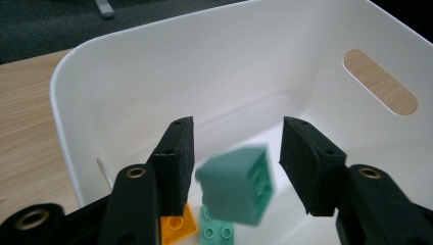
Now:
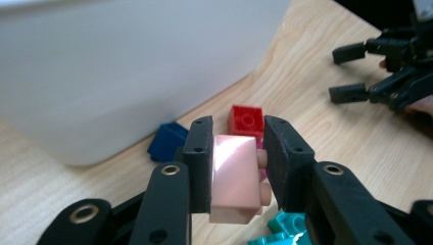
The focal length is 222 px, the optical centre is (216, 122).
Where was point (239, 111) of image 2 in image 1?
out of view
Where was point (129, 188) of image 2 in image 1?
out of view
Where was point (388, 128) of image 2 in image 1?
out of view
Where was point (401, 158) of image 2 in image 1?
out of view
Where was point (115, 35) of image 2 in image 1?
out of view
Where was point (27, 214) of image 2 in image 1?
out of view
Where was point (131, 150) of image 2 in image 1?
out of view
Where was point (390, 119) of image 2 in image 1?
out of view
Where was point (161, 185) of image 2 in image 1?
on the gripper
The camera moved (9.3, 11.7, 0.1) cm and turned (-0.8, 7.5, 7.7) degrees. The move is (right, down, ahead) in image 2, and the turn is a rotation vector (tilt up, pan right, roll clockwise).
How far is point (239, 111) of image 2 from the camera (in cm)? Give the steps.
In image 1: out of view, so can't triangulate
Depth by eye ≈ 22.5 cm
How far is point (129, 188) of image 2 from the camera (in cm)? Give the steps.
In image 1: out of view, so can't triangulate
Depth by eye ≈ 18.5 cm
